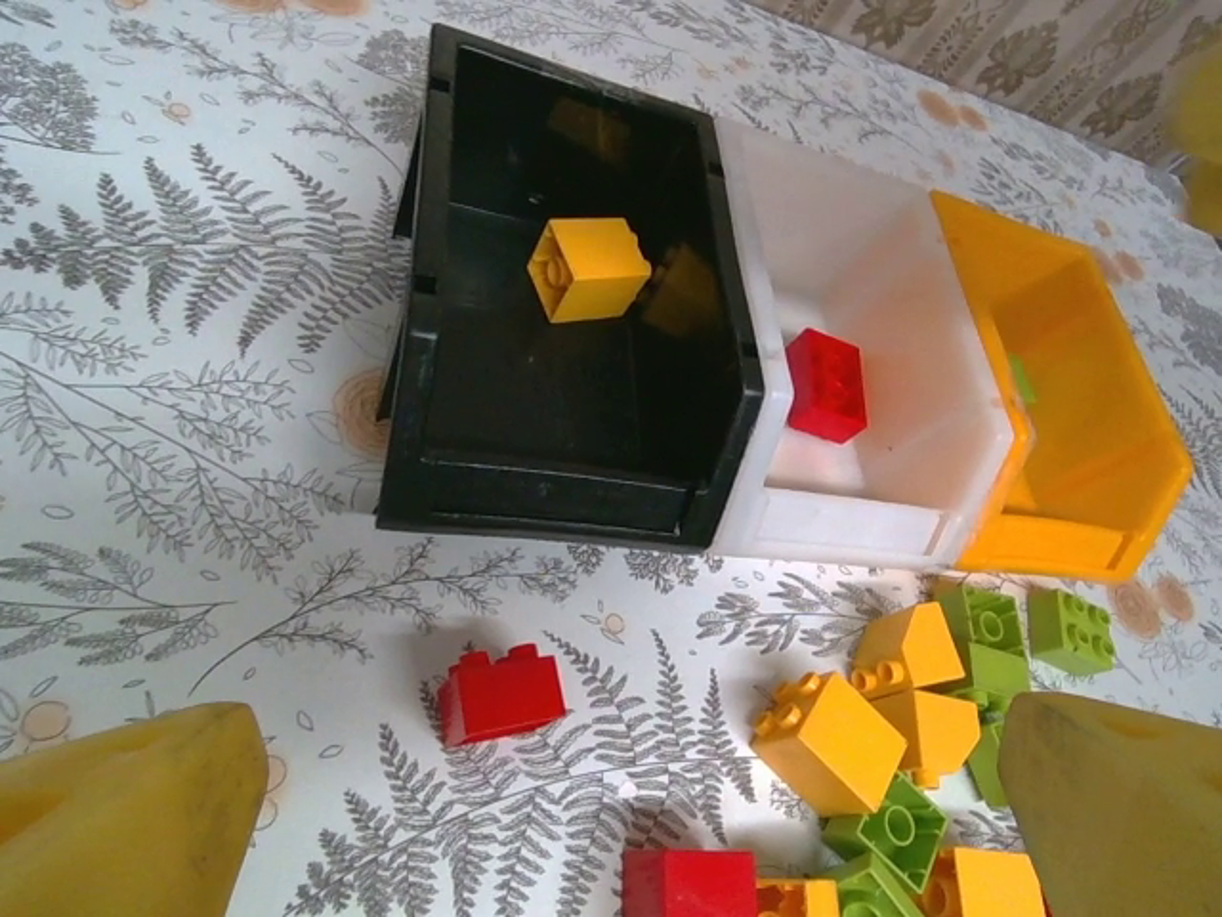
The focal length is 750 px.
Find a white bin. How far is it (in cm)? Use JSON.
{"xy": [896, 249], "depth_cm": 36.6}
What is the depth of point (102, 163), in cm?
28.0
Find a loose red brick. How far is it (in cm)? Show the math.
Position in the image: (501, 692)
Endpoints: (492, 657), (506, 736)
Size in pixels = √((506 - 492)² + (736 - 657)²) = 80 px
Physical size ≈ 2.3 cm
Distance from the camera = focal length · physical size / size in pixels = 750 · 2.3 / 80 = 21.6 cm
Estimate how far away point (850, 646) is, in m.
0.320
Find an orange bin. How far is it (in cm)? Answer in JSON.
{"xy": [1089, 516], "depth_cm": 38.4}
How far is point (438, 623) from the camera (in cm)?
25.5
